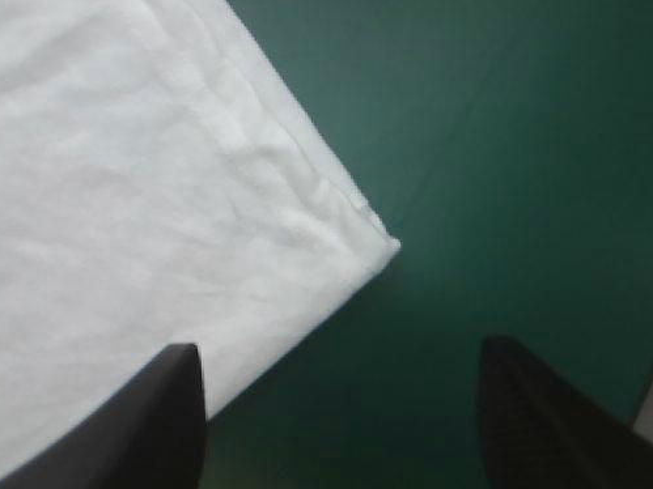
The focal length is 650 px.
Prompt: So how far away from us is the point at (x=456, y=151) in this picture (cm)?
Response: Roughly 20.5 cm from the viewpoint.

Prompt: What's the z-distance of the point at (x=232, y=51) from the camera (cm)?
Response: Looks like 20.4 cm.

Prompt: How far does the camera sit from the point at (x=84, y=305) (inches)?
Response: Close to 7.9 in.

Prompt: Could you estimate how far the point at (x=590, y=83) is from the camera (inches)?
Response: The camera is 8.2 in from the point at (x=590, y=83).

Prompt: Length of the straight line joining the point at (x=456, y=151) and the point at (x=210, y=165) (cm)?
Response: The distance is about 7.8 cm.

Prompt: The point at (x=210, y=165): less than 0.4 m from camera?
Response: yes

